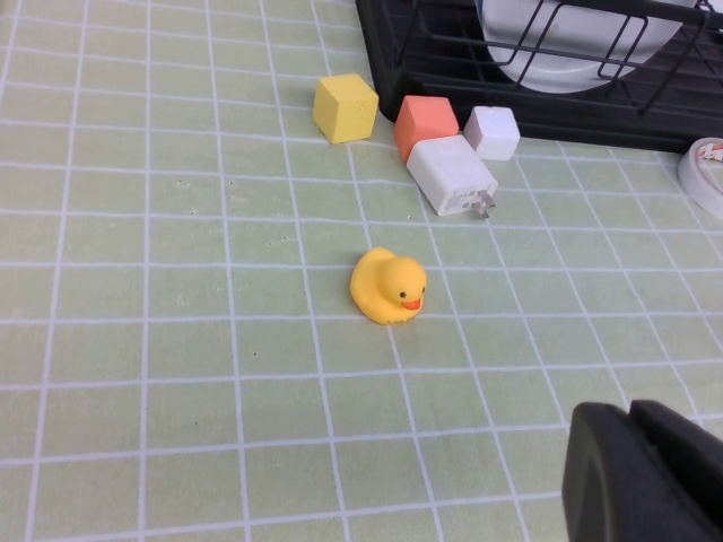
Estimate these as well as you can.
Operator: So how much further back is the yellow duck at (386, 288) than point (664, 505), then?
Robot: 32.4 cm
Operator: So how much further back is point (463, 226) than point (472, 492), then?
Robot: 13.0 cm
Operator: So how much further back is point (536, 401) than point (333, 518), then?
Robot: 7.3 cm
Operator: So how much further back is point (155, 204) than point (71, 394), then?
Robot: 9.2 cm
